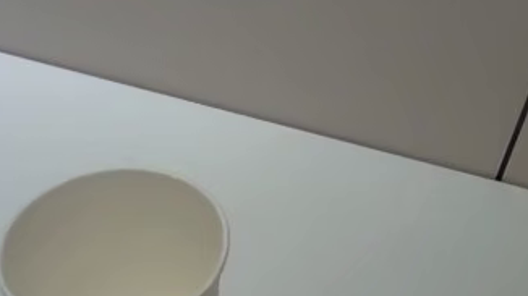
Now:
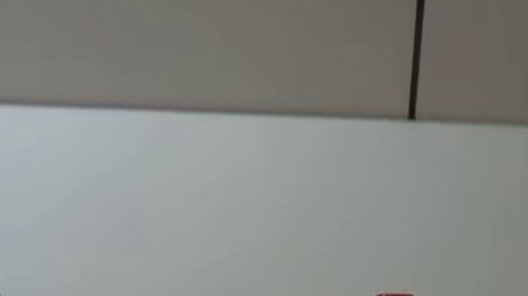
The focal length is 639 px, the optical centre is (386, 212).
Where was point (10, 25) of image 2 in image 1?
[171, 26]
